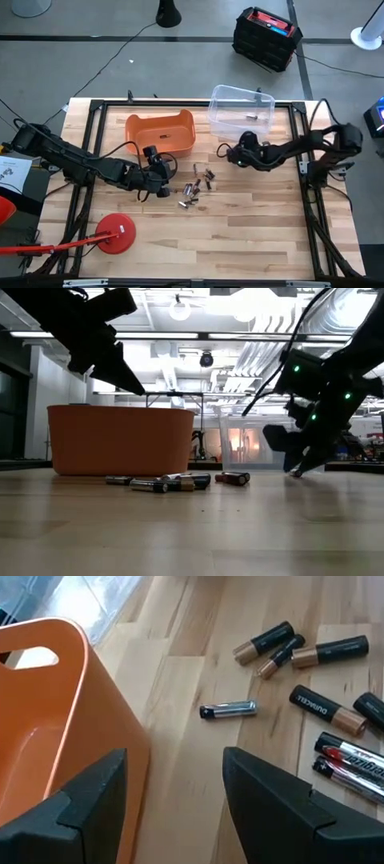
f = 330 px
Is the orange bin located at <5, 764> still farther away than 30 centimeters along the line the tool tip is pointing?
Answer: No
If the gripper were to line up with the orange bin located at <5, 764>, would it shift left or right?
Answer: Left
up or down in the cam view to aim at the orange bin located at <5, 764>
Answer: Down
